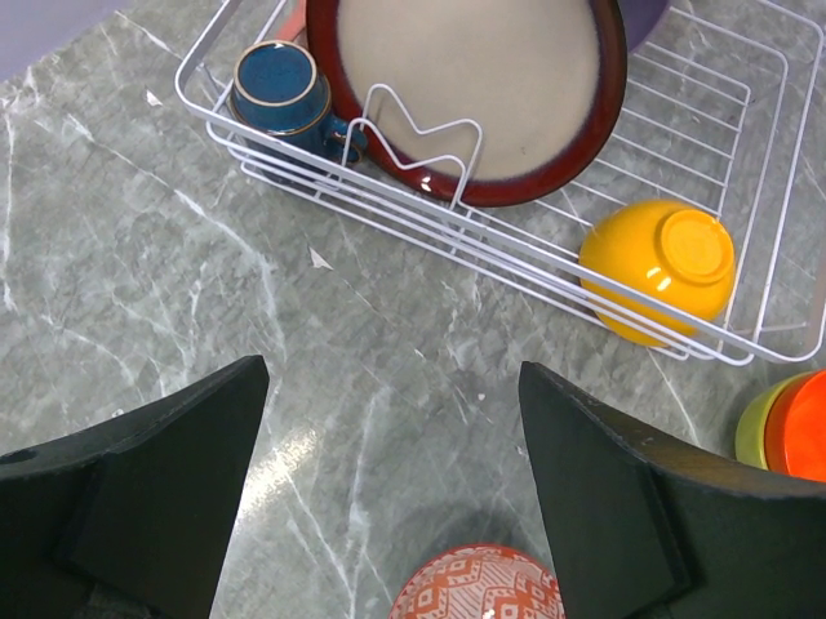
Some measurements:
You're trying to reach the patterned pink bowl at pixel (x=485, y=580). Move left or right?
right
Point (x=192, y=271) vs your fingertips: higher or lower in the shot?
higher
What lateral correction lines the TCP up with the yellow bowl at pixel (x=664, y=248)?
right: 16.9 cm
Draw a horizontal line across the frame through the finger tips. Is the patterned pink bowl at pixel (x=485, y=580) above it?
no
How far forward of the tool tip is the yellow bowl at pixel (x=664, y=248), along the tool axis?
16.3 cm
